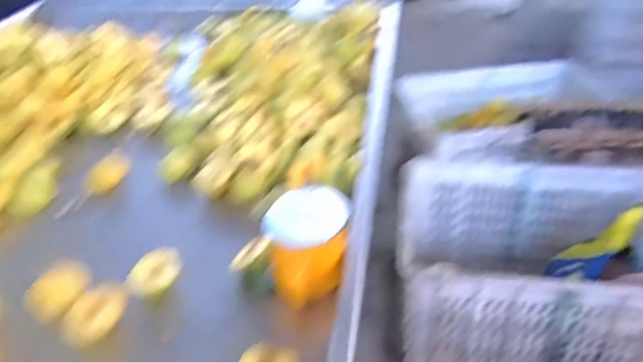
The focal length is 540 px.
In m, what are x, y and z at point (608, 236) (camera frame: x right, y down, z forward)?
(0.558, 0.108, 1.048)

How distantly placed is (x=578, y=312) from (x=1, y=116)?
105.5cm

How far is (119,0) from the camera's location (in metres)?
1.73

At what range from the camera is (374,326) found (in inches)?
43.93

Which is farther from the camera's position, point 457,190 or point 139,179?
point 457,190

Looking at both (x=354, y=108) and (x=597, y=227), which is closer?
(x=354, y=108)

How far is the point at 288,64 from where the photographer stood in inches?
47.50

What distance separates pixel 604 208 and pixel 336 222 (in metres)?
0.76

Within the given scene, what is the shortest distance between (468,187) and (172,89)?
26.92 inches

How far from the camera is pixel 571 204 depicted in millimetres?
1149

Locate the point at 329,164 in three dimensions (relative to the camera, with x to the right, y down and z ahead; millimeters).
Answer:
(13, -26, 831)

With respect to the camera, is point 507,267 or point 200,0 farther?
point 200,0

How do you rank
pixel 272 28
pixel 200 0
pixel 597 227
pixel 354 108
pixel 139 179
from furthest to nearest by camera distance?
pixel 200 0, pixel 272 28, pixel 597 227, pixel 354 108, pixel 139 179

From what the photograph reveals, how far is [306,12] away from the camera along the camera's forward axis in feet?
5.20

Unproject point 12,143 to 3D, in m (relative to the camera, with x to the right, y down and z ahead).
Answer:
(-0.563, -0.068, 0.982)

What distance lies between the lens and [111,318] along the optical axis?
60.5 centimetres

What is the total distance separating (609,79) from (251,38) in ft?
3.35

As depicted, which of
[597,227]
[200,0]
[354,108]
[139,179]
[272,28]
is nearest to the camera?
[139,179]

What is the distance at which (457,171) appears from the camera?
1.19 metres

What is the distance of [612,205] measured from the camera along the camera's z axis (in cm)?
112.6

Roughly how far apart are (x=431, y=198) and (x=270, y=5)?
86.2cm

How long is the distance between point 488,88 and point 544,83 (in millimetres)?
160

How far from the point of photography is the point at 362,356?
1.03 metres
